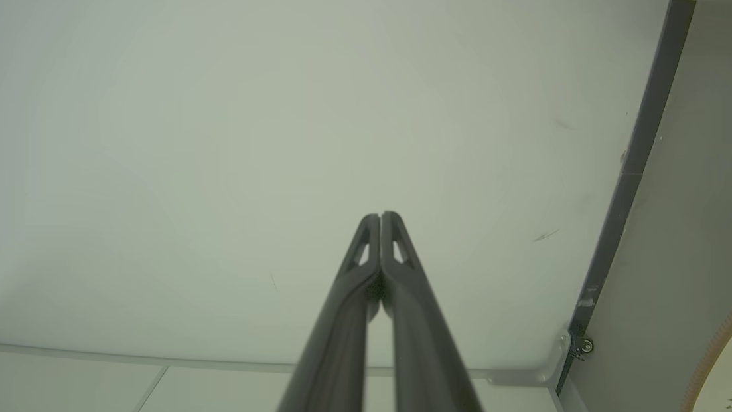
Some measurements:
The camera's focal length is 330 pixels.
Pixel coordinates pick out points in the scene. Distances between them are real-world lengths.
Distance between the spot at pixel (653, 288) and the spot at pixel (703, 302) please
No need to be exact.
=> About 5 inches apart.
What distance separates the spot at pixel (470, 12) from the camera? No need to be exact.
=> Close to 24 inches.
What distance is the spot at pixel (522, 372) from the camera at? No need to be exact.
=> Close to 40 inches.
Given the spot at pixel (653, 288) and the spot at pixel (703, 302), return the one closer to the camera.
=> the spot at pixel (703, 302)
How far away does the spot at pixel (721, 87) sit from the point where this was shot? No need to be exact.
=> Its depth is about 21 inches.
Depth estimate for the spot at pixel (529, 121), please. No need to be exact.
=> Estimated at 27 inches.
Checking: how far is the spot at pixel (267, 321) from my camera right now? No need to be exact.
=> The camera is 38 inches from the spot at pixel (267, 321).
